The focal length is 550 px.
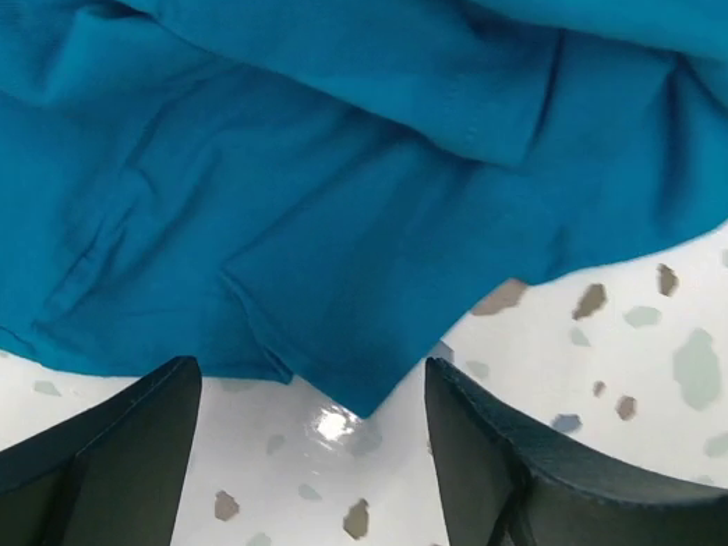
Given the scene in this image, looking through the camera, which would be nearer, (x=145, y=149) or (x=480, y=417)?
(x=480, y=417)

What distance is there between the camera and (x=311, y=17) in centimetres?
10.6

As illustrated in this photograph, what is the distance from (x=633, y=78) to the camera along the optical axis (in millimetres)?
122

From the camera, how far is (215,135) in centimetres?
15.3

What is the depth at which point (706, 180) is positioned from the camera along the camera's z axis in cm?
15.5

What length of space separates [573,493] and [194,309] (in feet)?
0.403

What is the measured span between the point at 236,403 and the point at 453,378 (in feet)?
0.261

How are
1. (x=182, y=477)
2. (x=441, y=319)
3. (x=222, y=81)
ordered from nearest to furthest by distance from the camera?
(x=182, y=477), (x=222, y=81), (x=441, y=319)

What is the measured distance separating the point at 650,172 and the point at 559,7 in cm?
7.7

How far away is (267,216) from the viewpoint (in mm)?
159

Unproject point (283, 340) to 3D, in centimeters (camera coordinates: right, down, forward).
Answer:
(-2.4, 2.1, 16.4)

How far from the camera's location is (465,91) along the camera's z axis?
0.122 m

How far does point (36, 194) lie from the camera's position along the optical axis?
15.2 cm

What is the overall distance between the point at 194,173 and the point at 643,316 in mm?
146

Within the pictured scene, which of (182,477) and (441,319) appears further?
(441,319)

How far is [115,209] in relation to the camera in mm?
155

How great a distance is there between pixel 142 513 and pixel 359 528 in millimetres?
103

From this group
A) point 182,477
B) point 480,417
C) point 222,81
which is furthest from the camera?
point 222,81

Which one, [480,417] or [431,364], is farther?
[431,364]

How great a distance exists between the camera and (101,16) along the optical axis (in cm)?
10.6

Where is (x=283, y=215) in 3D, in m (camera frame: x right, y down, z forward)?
(-0.024, -0.017, 0.159)

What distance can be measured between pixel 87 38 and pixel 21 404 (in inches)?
4.74

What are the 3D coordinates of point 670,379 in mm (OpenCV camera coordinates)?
(101, 35, 181)
